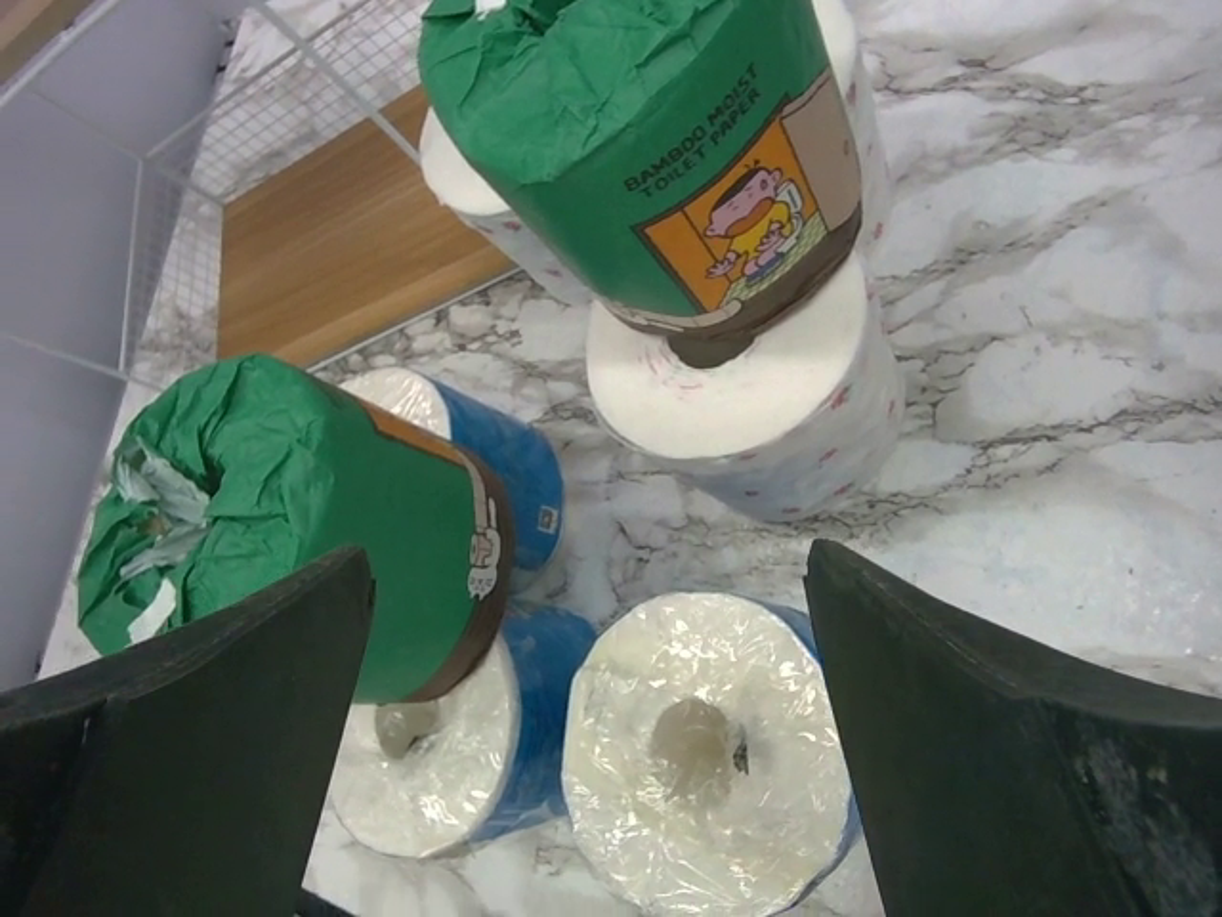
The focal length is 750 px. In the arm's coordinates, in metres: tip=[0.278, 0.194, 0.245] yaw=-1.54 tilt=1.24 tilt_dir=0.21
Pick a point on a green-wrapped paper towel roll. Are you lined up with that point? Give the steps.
Green-wrapped paper towel roll: pixel (669, 138)
Where the gripper would land if it went straight down: (769, 623)
Offset right in the image ≈ 0.018 m, ignoring height (the point only appears left of the landing spot because of the viewpoint)
Offset up in the image ≈ 0.103 m
Image right, in the arm's axes = (cos(yaw), sin(yaw)) = (cos(-1.54), sin(-1.54)) = (0.031, -1.000)
Image up, in the arm's axes = (-sin(yaw), cos(yaw)) = (1.000, 0.031)
Move = offset right × image right + offset up × image up = 0.018 × (0.031, -1.000) + 0.103 × (1.000, 0.031) = (0.104, -0.015) m
Goal = tip + move = (0.278, 0.194) + (0.104, -0.015) = (0.382, 0.179) m
Distance to move = √(0.104² + (-0.015)²) = 0.105 m
Lined up (within 0.02 m)? 0.105 ≥ 0.02, so no
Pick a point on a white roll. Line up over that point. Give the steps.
White roll: pixel (451, 180)
Where the gripper would land if it went straight down: (769, 623)
Offset right in the image ≈ -0.136 m
Offset up in the image ≈ 0.220 m
Image right, in the arm's axes = (cos(yaw), sin(yaw)) = (cos(-1.54), sin(-1.54)) = (0.031, -1.000)
Image up, in the arm's axes = (-sin(yaw), cos(yaw)) = (1.000, 0.031)
Move = offset right × image right + offset up × image up = -0.136 × (0.031, -1.000) + 0.220 × (1.000, 0.031) = (0.216, 0.143) m
Goal = tip + move = (0.278, 0.194) + (0.216, 0.143) = (0.494, 0.337) m
Distance to move = √(0.216² + 0.143²) = 0.259 m
Lined up before the move (within 0.02 m)? 0.259 ≥ 0.02, so no
